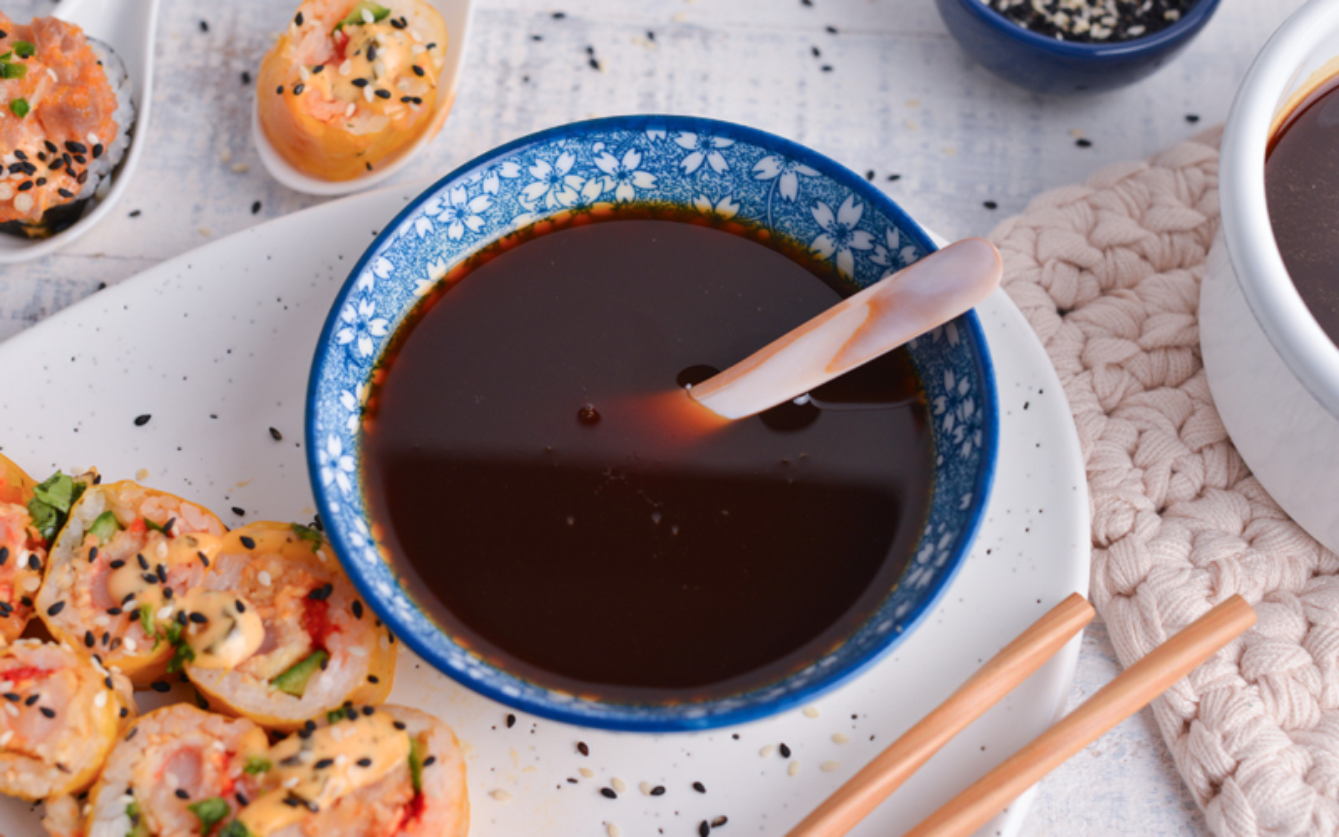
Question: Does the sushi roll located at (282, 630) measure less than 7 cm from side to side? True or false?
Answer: True.

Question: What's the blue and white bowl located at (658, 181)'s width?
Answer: 11.4 cm.

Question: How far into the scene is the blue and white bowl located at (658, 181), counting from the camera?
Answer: 23.0 cm.

